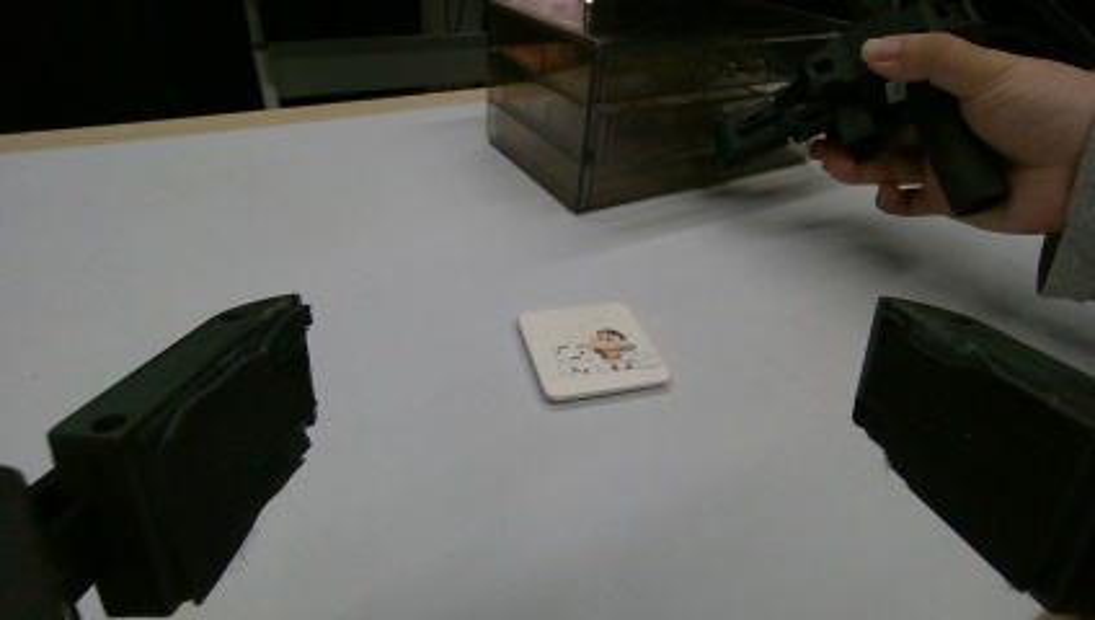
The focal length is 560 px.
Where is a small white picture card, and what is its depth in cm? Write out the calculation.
Position in the image: (595, 355)
Edge pixels: (532, 358), (649, 341)
Span in the image = √((649 - 532)² + (358 - 341)²) = 118 px
Actual span ≈ 5.6 cm
Depth = focal length · actual span / span in the image = 560 · 5.6 / 118 = 26.6 cm
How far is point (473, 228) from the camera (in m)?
0.341
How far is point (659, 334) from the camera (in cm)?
27.6
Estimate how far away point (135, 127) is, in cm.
45.5
